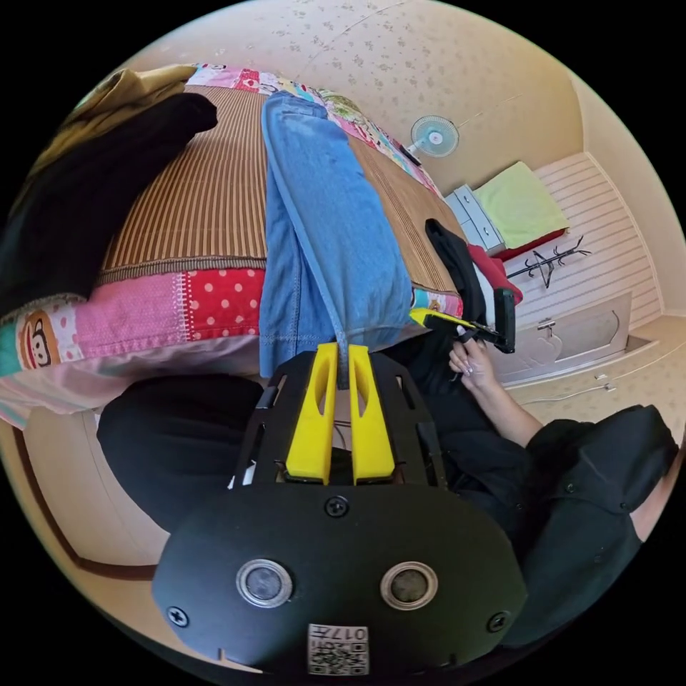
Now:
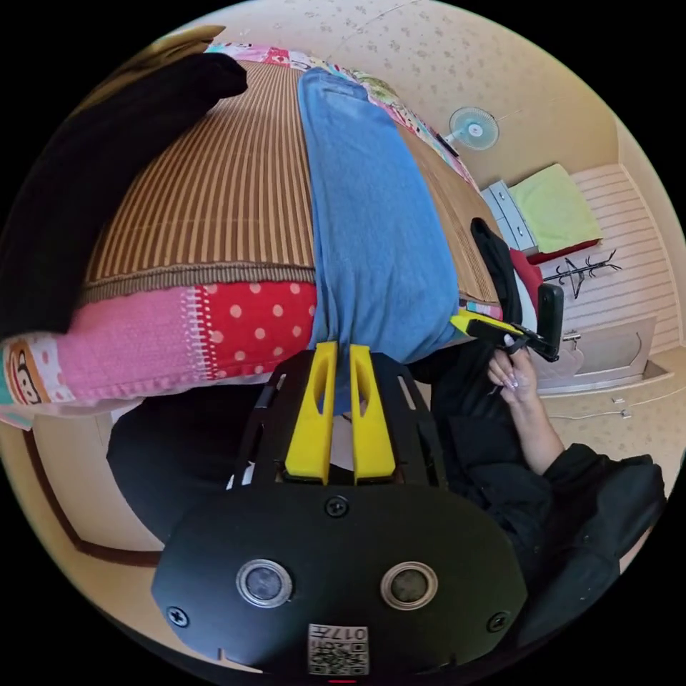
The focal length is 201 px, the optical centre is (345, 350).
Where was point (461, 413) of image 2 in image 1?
[429, 396]
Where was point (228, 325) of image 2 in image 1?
[203, 297]
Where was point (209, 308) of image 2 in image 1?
[191, 285]
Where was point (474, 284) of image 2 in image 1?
[425, 275]
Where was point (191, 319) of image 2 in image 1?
[178, 292]
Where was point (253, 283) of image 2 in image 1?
[221, 269]
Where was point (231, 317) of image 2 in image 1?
[205, 291]
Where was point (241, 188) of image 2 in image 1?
[214, 206]
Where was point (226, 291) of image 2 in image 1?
[203, 274]
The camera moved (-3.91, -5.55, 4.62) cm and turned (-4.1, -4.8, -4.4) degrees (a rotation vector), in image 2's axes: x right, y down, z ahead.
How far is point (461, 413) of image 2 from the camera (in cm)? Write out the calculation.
Match in image 1: (429, 396)
Lens distortion: too large to triangulate
Depth by eye ~ 45.8 cm
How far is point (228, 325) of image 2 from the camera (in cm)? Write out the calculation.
Match in image 1: (203, 297)
Lens distortion: too large to triangulate
Depth by eye ~ 12.2 cm
